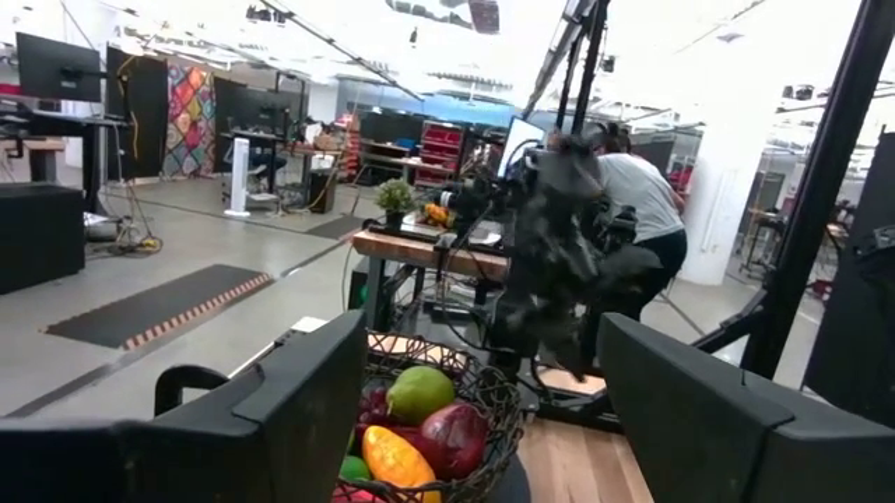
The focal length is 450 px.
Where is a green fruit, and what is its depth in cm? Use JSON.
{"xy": [421, 391], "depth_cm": 54.9}
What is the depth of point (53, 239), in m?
2.793
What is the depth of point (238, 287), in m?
3.241
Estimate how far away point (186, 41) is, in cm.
532.8
